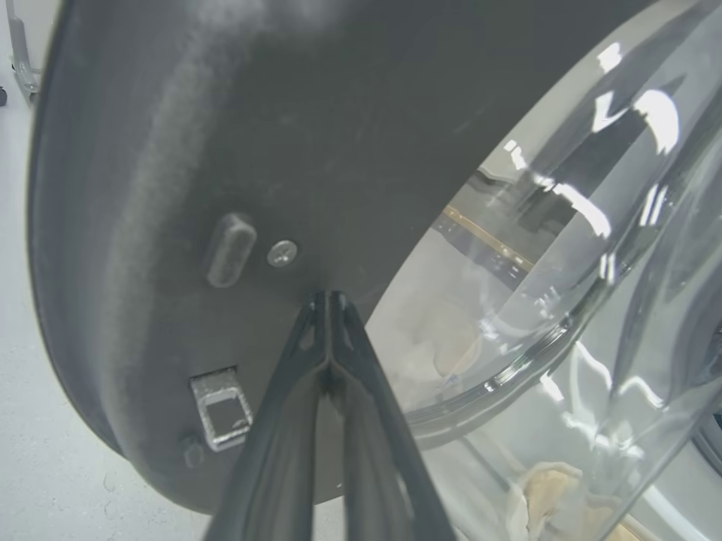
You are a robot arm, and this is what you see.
how far pixel (13, 420) from pixel (709, 438)
A. 807 mm
B. 395 mm
A. 807 mm

From this vantage point, how far off is pixel (31, 508)?
A. 714 mm
B. 2460 mm
C. 1325 mm
D. 384 mm
D. 384 mm

Camera-to-pixel (76, 453) range?
A. 441 mm
B. 220 mm
C. 625 mm
D. 312 mm
A. 441 mm

Next, the distance between pixel (31, 508) and pixel (76, 453).
A. 70 mm
B. 152 mm
A. 70 mm

Roughly how far is pixel (679, 505) from pixel (694, 497) in the actual scene?
19 mm

depth of pixel (23, 470)
A. 2217 mm
B. 716 mm
C. 1260 mm
D. 407 mm
D. 407 mm

What's the camera's distance to pixel (13, 420)?
A. 845 mm
B. 438 mm
C. 3145 mm
D. 1630 mm
B. 438 mm

